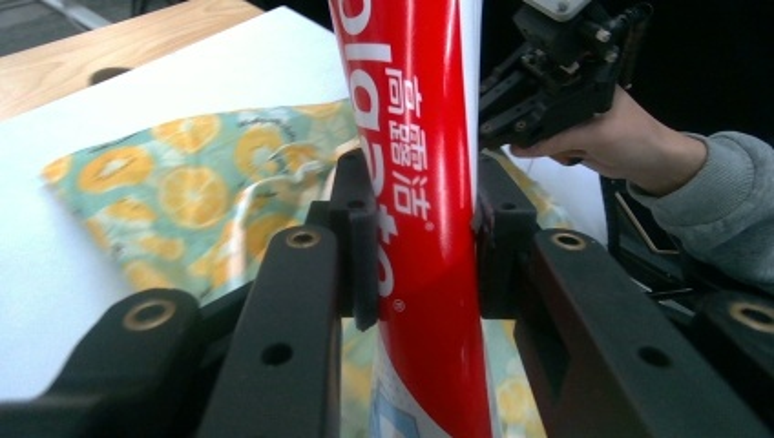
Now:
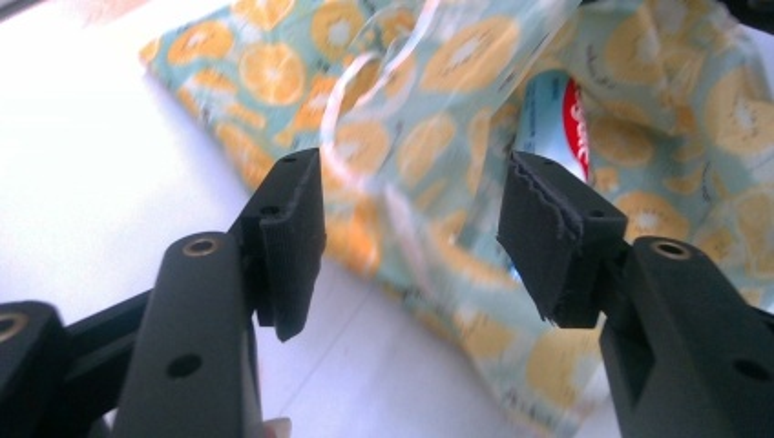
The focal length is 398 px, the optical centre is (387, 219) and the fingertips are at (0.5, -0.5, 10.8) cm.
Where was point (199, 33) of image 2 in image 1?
[118, 159]
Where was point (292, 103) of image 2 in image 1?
[213, 225]
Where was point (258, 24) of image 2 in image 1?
[181, 149]
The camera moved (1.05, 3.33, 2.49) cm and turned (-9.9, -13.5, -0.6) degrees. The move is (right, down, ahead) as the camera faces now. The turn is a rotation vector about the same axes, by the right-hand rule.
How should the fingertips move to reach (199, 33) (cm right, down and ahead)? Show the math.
Match in image 1: (118, 159)
Lens distortion: small
Corrected for the turn = (118, 159) rotated by (9.9, 13.5, 0.6) degrees = (231, 95)
Parallax in y = 95 - 33 = 62 px
Pixels from centre = 95 - 219 = -124 px
Depth = (focal length * move down - pixels from centre * move ahead) / parallax = (398 * 3.33 - (-124) * 2.49) / 62 = (1325.34 - (-308.76)) / 62 = 1634.1 / 62 = 26.4 cm
Right of the camera = (x - centre x) * depth / focal length = (199 - 387) * 26.4 / 398 = -12.5 cm
Down from the camera = (y - centre y) * depth / focal length = (33 - 219) * 26.4 / 398 = -12.3 cm
From the fingertips = (right, down, depth) - fingertips = (-12.5, -12.3, 26.4) - (0.5, -0.5, 10.8) = (-13.0, -11.8, 15.6) cm
Between the fingers? no
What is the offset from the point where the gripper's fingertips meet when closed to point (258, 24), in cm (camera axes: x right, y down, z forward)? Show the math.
Match in image 1: (181, 149)
Lens distortion: small
Corrected for the turn = (181, 149) rotated by (9.9, 13.5, 0.6) degrees = (284, 83)
Parallax in y = 83 - 24 = 59 px
Pixels from centre = 83 - 219 = -136 px
Depth = (focal length * move down - pixels from centre * move ahead) / parallax = (398 * 3.33 - (-136) * 2.49) / 59 = (1325.34 - (-338.64)) / 59 = 1663.98 / 59 = 28.2 cm
Right of the camera ~ -9.3 cm
Down from the camera ~ -14.0 cm
From the fingertips = (right, down, depth) - fingertips = (-9.3, -14.0, 28.2) - (0.5, -0.5, 10.8) = (-9.8, -13.5, 17.4) cm
Between the fingers? no
